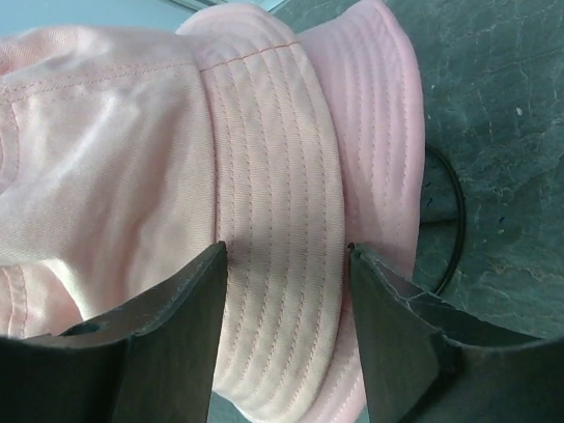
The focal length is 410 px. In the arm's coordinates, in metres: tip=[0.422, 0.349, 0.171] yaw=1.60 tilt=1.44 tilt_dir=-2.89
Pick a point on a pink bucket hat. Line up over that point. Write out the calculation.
Pink bucket hat: pixel (122, 149)
Going straight down, the gripper lands at: (287, 254)
Error right in the image ≈ -0.013 m
Error up in the image ≈ 0.031 m
Image right, in the arm's axes = (cos(yaw), sin(yaw)) = (cos(1.60), sin(1.60)) = (-0.029, 1.000)
Image up, in the arm's axes = (-sin(yaw), cos(yaw)) = (-1.000, -0.029)
Move = error right × image right + error up × image up = -0.013 × (-0.029, 1.000) + 0.031 × (-1.000, -0.029) = (-0.031, -0.014) m
New position = tip + move = (0.422, 0.349) + (-0.031, -0.014) = (0.391, 0.335) m
Distance to move = √((-0.031)² + (-0.014)²) = 0.034 m
Already lined up (within 0.02 m)? 0.034 ≥ 0.02, so no
